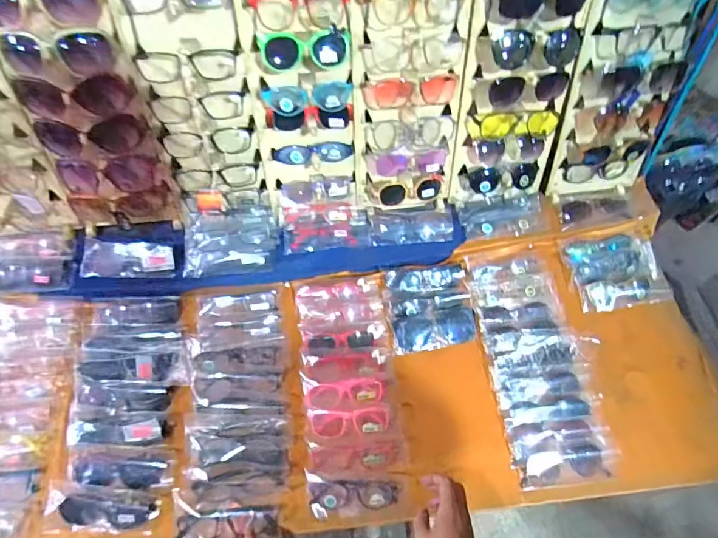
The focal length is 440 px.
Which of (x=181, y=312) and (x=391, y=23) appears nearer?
(x=391, y=23)

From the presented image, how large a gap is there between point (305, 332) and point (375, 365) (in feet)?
0.429

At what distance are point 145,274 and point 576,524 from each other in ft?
4.022

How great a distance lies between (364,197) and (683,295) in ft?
4.255

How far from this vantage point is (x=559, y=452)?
67.1 cm

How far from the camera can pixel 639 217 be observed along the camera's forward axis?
0.824 meters

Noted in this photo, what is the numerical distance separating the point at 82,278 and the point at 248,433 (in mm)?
382

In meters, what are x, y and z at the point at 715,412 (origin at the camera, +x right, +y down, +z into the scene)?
(0.585, 0.235, 0.720)

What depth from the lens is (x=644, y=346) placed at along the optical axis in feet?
2.555

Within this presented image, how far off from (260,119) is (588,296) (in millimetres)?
645

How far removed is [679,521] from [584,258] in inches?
34.66

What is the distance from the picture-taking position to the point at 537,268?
2.705 ft

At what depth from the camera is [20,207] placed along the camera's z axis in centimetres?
70.7

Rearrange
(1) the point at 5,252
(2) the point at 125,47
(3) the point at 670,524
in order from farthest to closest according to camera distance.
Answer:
(3) the point at 670,524 → (1) the point at 5,252 → (2) the point at 125,47

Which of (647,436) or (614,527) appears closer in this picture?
(647,436)

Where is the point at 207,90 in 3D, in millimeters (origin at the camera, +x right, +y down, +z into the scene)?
(-223, -264, 647)

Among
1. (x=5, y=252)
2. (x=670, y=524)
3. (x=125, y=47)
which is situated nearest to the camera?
(x=125, y=47)

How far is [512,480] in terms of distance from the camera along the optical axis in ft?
2.142

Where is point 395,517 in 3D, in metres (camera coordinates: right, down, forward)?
(0.052, 0.349, 0.618)

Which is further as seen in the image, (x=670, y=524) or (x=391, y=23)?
(x=670, y=524)

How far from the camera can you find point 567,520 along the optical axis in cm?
116.3

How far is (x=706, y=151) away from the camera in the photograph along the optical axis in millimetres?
967

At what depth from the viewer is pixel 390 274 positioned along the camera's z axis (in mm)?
807
